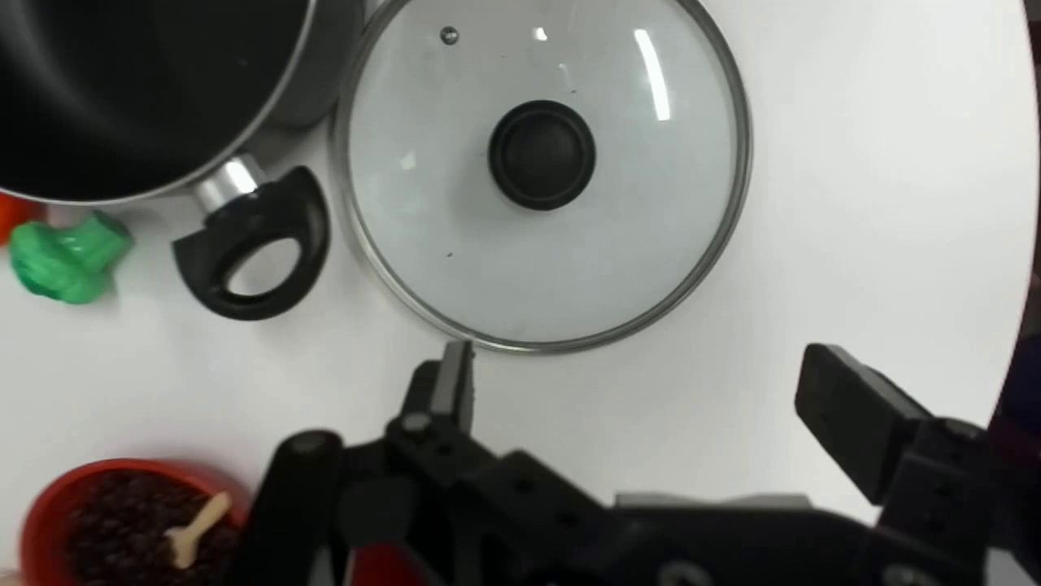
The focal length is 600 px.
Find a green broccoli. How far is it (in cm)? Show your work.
Pixel: (62, 259)
Endpoints: (67, 228), (77, 304)
Span in the image = √((77 − 67)² + (304 − 228)²) = 77 px
Physical span ≈ 4.6 cm
Depth = focal length × physical span / span in the image = 600 × 4.6 / 77 = 35.8 cm
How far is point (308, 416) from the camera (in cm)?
40.6
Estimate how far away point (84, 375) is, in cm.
40.7
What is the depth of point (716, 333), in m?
0.381
